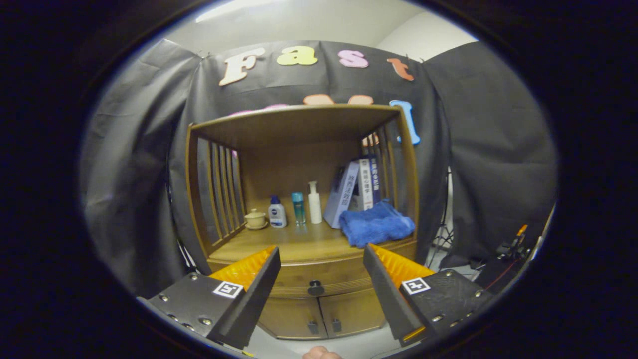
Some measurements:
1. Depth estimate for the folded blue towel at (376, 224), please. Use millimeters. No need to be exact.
372
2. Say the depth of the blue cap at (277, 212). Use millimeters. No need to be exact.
578
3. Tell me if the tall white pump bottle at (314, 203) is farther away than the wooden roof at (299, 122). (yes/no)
Yes
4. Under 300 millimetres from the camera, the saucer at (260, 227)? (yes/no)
No
